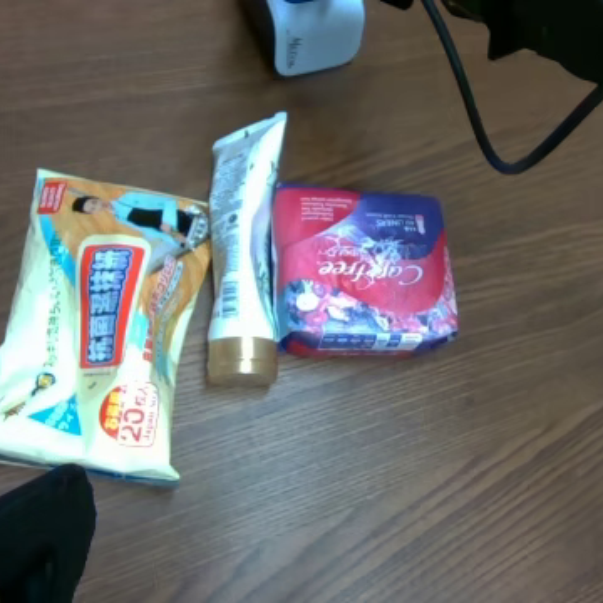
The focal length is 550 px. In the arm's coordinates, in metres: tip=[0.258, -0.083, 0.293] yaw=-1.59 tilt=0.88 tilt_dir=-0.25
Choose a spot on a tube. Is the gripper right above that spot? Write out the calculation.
Tube: pixel (242, 345)
Spot straight below the gripper: (244, 517)
Gap right in the picture ≈ -0.014 m
Gap up in the picture ≈ 0.105 m
Picture right, in the arm's axes = (cos(yaw), sin(yaw)) = (cos(-1.59), sin(-1.59)) = (-0.019, -1.000)
Picture up, in the arm's axes = (-sin(yaw), cos(yaw)) = (1.000, -0.019)
Move = gap right * picture right + gap up * picture up = -0.014 * (-0.019, -1.000) + 0.105 * (1.000, -0.019) = (0.105, 0.012) m
Target = tip + move = (0.258, -0.083) + (0.105, 0.012) = (0.363, -0.071) m
Length of the move = sqrt(0.105^2 + 0.012^2) = 0.106 m
Lined up (within 0.02 m)? 0.106 >= 0.02, so no
